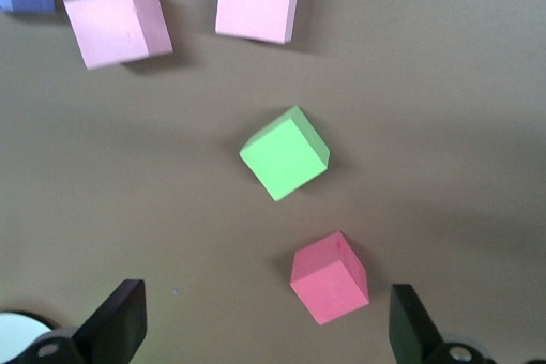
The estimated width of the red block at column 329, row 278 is 8.0 cm.
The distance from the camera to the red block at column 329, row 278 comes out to 41.6 cm.
